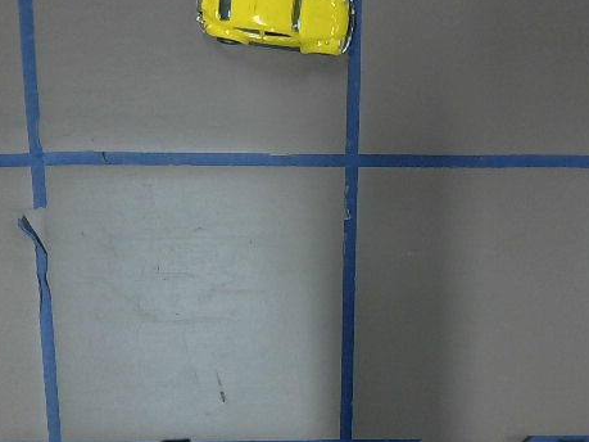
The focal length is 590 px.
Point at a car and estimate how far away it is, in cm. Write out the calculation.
Position in the image: (244, 8)
Edges: (196, 3), (353, 23)
Span in pixels = √((353 - 196)² + (23 - 3)²) = 158 px
Actual span ≈ 11.4 cm
Depth = focal length × actual span / span in pixels = 590 × 11.4 / 158 = 42.6 cm
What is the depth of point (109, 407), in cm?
49.4
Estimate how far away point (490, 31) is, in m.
0.455
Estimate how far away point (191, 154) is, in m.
0.461
